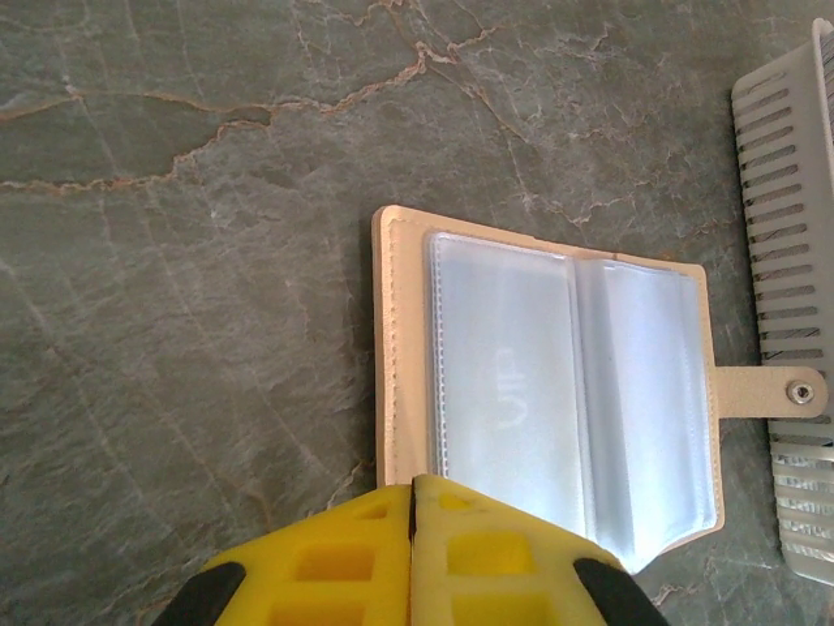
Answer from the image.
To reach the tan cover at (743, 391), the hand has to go right.
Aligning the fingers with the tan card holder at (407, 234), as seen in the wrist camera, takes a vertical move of 4 cm up.
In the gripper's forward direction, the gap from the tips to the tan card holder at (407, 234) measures 5 cm.
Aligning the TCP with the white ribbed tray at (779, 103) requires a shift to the right.
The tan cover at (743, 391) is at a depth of 21 cm.
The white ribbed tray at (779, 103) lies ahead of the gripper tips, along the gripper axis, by 20 cm.
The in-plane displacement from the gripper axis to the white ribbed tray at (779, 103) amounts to 17 cm right and 6 cm up.
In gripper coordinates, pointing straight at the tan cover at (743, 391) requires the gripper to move down.
